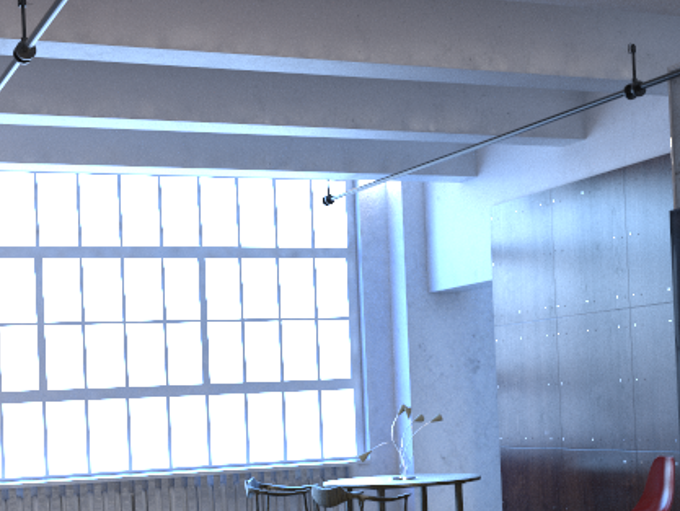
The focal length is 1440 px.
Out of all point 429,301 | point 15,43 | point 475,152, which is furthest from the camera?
point 429,301

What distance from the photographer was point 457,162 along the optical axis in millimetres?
13320

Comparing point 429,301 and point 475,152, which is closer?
point 475,152

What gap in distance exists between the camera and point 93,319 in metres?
13.7

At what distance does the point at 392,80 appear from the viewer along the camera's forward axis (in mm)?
10994

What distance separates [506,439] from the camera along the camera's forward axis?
1275 centimetres

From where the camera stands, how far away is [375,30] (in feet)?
28.9

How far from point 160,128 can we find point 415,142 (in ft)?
10.6

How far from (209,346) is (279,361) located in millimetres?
719

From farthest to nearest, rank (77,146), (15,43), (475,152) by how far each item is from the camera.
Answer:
(475,152) → (77,146) → (15,43)

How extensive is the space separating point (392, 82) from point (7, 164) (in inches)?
127

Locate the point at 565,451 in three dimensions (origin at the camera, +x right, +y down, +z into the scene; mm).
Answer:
(1859, 1616, 11761)

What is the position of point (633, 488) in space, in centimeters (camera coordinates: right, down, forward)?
(224, 177, 1078)

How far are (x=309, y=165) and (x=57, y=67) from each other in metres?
3.17

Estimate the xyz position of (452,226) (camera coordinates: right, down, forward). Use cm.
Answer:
(108, -28, 1388)

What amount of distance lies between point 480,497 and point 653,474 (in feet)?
14.9

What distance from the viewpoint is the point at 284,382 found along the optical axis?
14.3 meters

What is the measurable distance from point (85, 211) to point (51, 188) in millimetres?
366

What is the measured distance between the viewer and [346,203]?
14733 millimetres

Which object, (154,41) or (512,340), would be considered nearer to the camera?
(154,41)

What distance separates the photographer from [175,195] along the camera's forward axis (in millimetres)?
14122

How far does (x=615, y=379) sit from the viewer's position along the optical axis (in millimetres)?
11035
